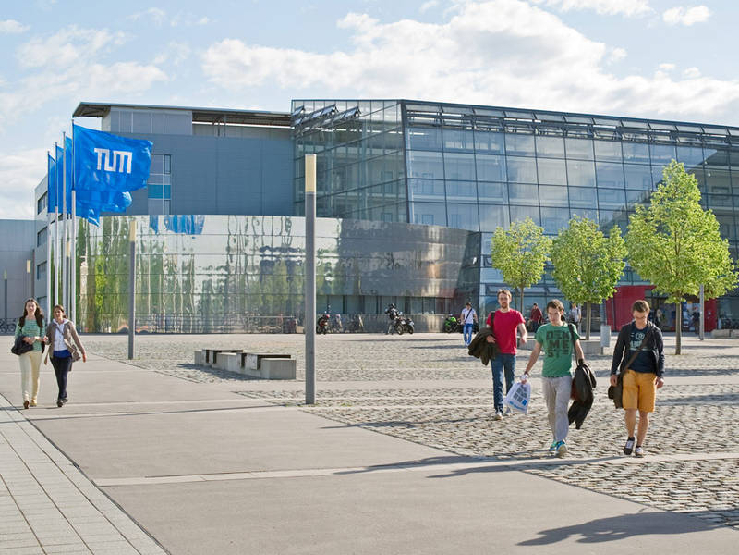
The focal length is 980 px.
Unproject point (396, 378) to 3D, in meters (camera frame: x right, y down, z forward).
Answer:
(0.60, 2.24, 21.80)

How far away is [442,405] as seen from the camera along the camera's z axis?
51.3 ft

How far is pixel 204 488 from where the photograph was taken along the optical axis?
8195mm

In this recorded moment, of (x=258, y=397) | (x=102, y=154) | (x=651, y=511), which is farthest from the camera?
(x=102, y=154)

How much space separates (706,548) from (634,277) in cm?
6526

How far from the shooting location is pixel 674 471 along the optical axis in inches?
363

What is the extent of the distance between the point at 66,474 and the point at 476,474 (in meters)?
3.68

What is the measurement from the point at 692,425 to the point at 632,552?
300 inches

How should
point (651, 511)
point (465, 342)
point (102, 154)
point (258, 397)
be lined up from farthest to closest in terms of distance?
point (465, 342), point (102, 154), point (258, 397), point (651, 511)

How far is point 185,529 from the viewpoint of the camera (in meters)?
6.66

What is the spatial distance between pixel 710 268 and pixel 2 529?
101 feet

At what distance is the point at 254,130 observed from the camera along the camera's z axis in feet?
259

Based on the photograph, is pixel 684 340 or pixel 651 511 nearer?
pixel 651 511

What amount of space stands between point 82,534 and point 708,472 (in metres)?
5.72

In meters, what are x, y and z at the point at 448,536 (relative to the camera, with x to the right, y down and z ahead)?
(0.52, 1.69, 6.46)

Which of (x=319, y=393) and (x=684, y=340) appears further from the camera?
(x=684, y=340)

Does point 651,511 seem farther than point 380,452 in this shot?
No

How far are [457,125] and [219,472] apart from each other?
187 ft

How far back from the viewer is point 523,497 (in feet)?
25.7

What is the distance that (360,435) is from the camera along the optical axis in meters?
11.7

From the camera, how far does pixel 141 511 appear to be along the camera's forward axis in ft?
23.6

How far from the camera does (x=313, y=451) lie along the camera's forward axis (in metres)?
10.3

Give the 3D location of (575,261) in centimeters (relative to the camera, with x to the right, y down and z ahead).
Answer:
(946, -74, 4531)
